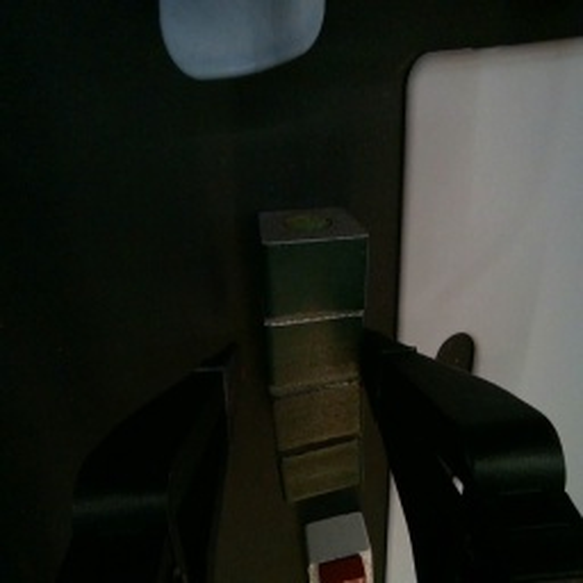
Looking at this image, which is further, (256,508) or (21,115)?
(256,508)

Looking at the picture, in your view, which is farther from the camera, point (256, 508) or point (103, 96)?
point (256, 508)

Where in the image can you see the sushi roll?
(310, 322)

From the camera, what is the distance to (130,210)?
112mm

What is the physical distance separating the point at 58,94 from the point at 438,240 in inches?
4.83

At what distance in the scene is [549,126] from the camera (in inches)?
4.48

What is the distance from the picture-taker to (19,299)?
118 millimetres

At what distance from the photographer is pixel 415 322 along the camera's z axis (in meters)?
0.133

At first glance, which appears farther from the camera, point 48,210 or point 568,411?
point 568,411

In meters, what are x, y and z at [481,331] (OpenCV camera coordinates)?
(0.072, 0.011, 0.135)

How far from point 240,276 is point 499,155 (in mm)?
90

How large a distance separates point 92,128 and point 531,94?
0.134 m

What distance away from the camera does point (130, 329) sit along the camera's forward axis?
0.406 feet

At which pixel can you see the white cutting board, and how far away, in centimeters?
[502,231], 12.3 centimeters

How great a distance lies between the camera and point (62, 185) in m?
0.108

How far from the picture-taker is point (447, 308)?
0.132m

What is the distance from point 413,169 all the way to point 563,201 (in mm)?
55

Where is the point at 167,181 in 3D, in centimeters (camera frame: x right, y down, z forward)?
(-3.9, -2.6, 11.0)

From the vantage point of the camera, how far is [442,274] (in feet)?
0.417
